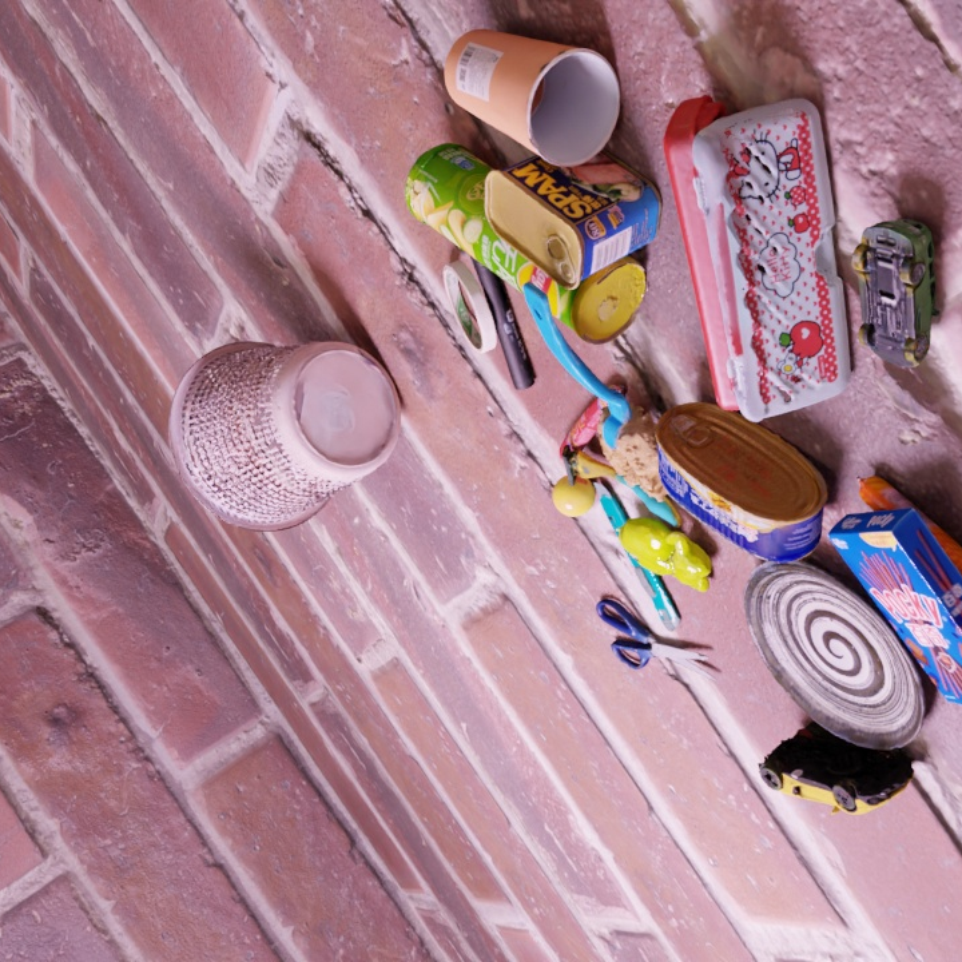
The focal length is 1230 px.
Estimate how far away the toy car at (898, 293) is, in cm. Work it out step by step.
Opposite edges: (894, 219), (898, 366)
Actual size parallel to the image plane ~ 8.7 cm
Size in the image = sqrt((898 - 894)**2 + (366 - 219)**2) = 147 px
Depth = focal length * actual size / size in the image = 1230 * 8.7 / 147 = 72.8 cm
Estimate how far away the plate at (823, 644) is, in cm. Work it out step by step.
Opposite edges: (755, 569), (913, 740)
Actual size parallel to the image plane ~ 18.5 cm
Size in the image = sqrt((913 - 755)**2 + (740 - 569)**2) = 233 px
Depth = focal length * actual size / size in the image = 1230 * 18.5 / 233 = 97.7 cm
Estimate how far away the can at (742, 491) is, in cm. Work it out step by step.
Opposite edges: (657, 424), (822, 532)
Actual size parallel to the image plane ~ 14.6 cm
Size in the image = sqrt((822 - 657)**2 + (532 - 424)**2) = 197 px
Depth = focal length * actual size / size in the image = 1230 * 14.6 / 197 = 91.2 cm
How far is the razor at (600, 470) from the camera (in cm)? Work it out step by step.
Opposite edges: (563, 454), (677, 526)
Actual size parallel to the image plane ~ 11.8 cm
Size in the image = sqrt((677 - 563)**2 + (526 - 454)**2) = 135 px
Depth = focal length * actual size / size in the image = 1230 * 11.8 / 135 = 107.5 cm
